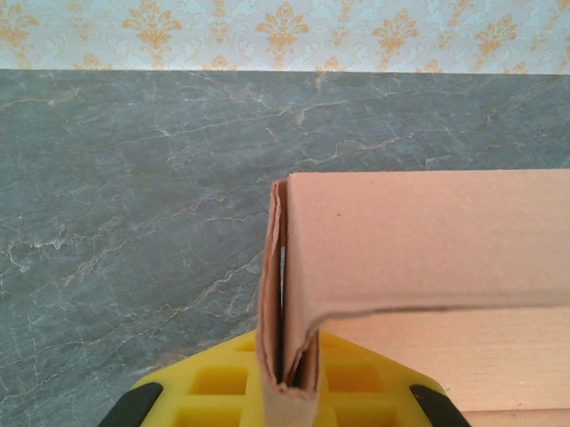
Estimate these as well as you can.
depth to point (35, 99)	13.4 in
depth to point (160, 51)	15.6 in
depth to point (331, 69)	18.0 in
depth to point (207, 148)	13.1 in
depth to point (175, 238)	10.8 in
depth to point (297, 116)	14.8 in
